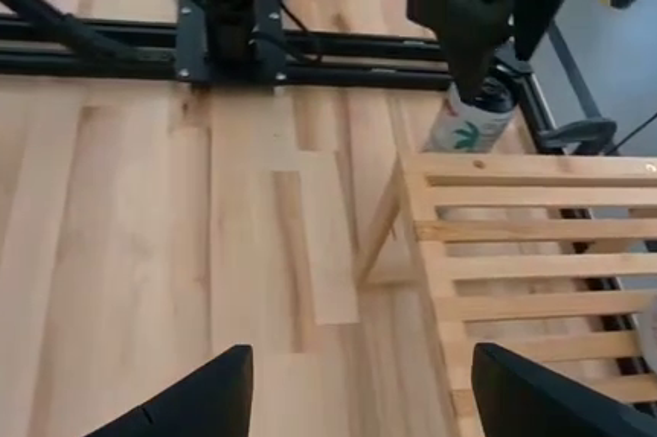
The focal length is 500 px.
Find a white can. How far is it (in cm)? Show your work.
Pixel: (470, 122)
Opposite edges: (442, 103), (504, 130)
Size in the image = sqrt((504 - 442)^2 + (130 - 103)^2) = 68 px
Physical size: about 5.6 cm
Distance = focal length * physical size / size in the image = 500 * 5.6 / 68 = 41.2 cm
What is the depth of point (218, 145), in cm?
53.1
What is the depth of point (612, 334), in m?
0.29
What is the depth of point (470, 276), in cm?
29.7
